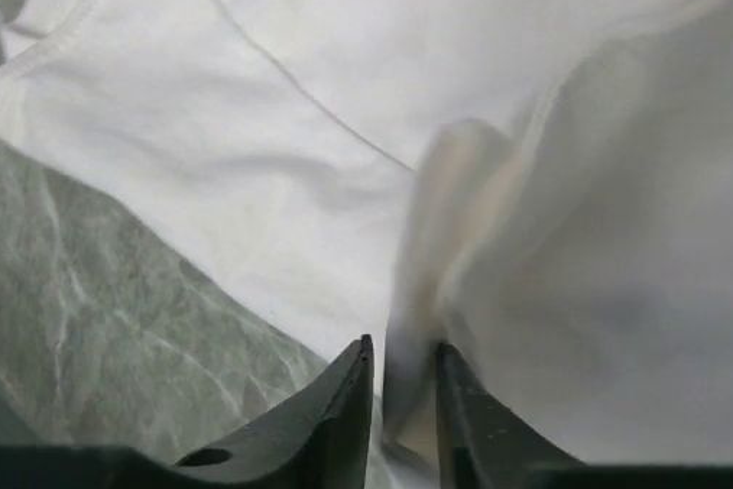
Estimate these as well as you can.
How much further along its pointing direction must the tool tip go to reach the level of the white t-shirt at [574, 227]? [centimeters] Answer in a sentence.

Only counting the approach direction, the white t-shirt at [574, 227] is forward of the fingertip plane by 3.9 cm.

If the gripper were to line up with the white t-shirt at [574, 227], would it shift left or right? Answer in a sentence.

The white t-shirt at [574, 227] lies to the gripper's right.

How far across, left or right, is the pinched cloth at [408, 371] from the jaws? [centimeters] Answer in a sentence.

The horizontal offset in the image from the tool tip to the pinched cloth at [408, 371] is 0.1 cm right.

